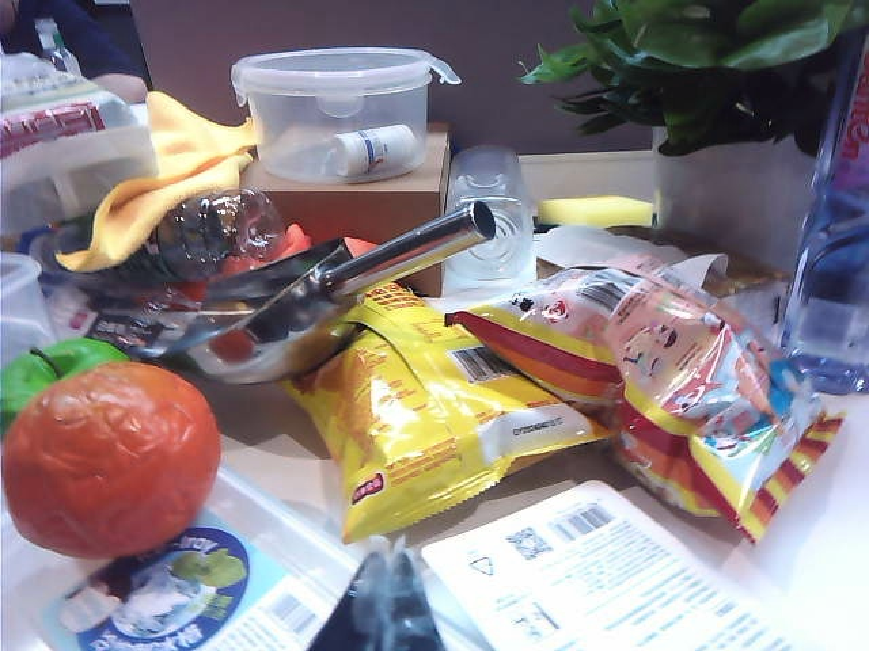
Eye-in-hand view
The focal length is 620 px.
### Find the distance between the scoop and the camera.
0.308 metres

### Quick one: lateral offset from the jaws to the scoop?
0.095 metres to the left

